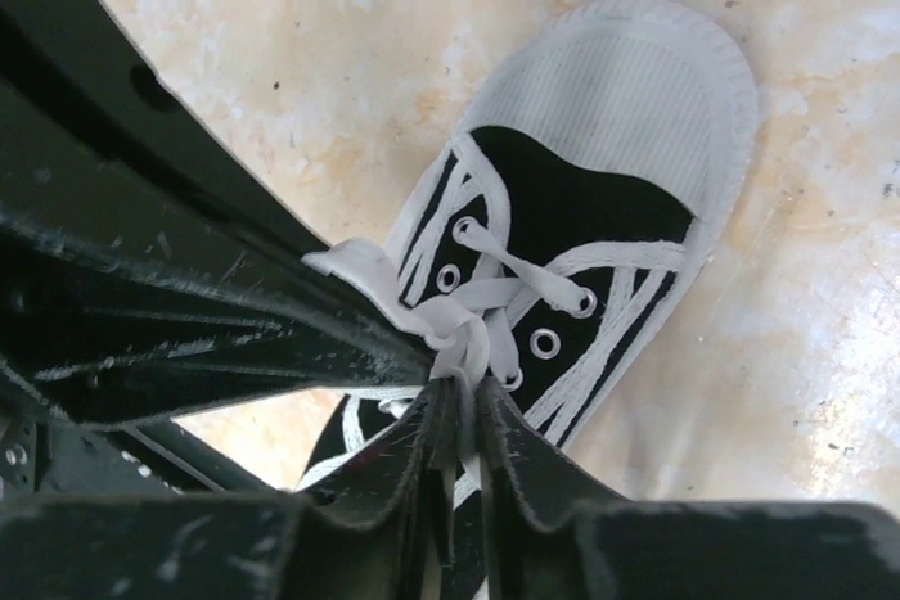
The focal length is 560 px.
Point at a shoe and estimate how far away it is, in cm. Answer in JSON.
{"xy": [567, 211], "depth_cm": 15.8}
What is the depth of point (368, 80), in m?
0.230
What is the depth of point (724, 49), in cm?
14.4
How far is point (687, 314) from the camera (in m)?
0.191
